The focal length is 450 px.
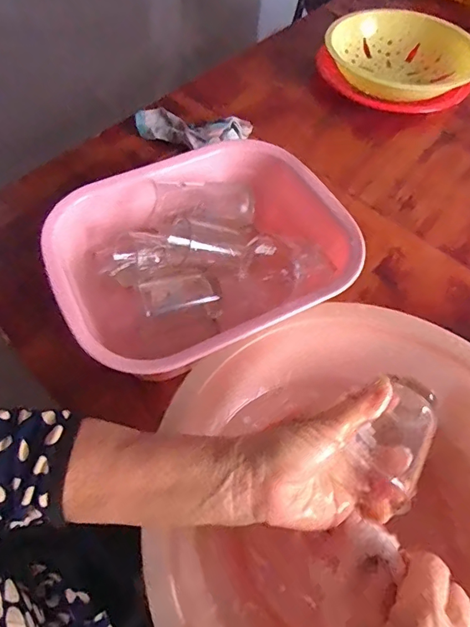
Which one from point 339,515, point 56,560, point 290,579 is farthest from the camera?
point 56,560

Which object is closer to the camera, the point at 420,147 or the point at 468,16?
the point at 420,147

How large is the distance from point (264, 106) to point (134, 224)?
366 mm

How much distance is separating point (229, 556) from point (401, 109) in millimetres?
708

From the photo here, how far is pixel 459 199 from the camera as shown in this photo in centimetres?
65.9

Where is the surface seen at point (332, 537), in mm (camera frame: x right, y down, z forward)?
(81, 188, 425)

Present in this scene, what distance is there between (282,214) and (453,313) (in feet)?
0.777

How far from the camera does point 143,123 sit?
2.232 feet

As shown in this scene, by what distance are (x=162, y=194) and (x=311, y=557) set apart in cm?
39.1

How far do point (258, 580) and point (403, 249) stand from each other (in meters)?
0.415

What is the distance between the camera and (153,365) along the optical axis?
15.12 inches

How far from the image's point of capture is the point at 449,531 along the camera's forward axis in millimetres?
461

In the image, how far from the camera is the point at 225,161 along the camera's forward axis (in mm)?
521

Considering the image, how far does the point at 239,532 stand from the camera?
1.406ft

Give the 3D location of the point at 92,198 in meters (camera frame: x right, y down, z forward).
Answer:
(-0.162, -0.132, 0.481)

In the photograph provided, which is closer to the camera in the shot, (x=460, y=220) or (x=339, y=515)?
(x=339, y=515)

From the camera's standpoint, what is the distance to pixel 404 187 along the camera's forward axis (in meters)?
0.666

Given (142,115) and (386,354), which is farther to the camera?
(142,115)

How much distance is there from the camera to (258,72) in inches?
30.44

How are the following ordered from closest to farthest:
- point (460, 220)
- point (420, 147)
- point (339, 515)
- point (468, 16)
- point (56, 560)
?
point (339, 515) < point (56, 560) < point (460, 220) < point (420, 147) < point (468, 16)

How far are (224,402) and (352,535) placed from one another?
0.142 meters

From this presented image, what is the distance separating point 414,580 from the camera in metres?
0.298

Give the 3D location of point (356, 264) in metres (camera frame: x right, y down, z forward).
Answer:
(0.117, -0.051, 0.449)
